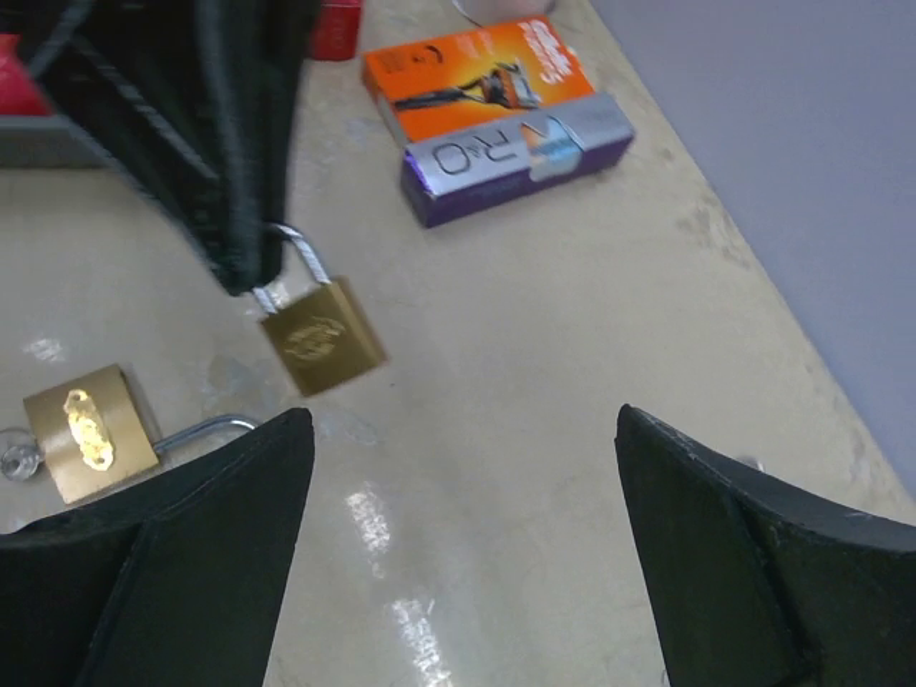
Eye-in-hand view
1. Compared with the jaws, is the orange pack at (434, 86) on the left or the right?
Left.
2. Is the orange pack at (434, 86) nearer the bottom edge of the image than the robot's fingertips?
No.
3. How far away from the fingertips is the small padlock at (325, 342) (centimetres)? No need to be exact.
About 6 centimetres straight-line.
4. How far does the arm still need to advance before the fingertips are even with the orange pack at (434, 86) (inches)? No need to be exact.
14 inches or so.
